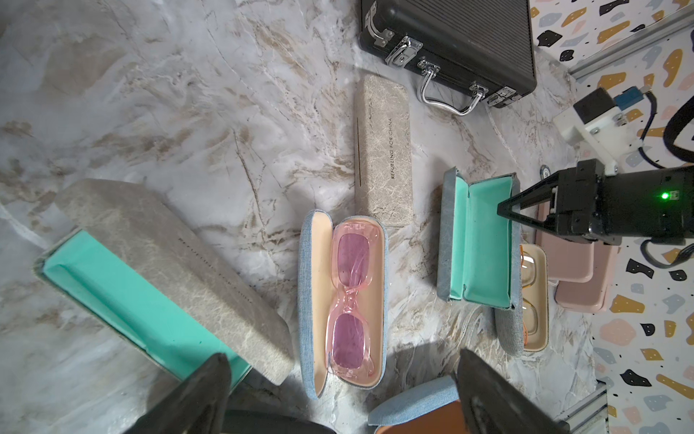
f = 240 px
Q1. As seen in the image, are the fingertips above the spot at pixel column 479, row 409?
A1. yes

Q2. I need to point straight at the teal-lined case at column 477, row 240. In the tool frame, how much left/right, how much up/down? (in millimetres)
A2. 186 millimetres to the right / 82 millimetres down

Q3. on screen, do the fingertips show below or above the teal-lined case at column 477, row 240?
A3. below

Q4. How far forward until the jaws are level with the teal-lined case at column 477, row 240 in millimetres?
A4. 230 millimetres

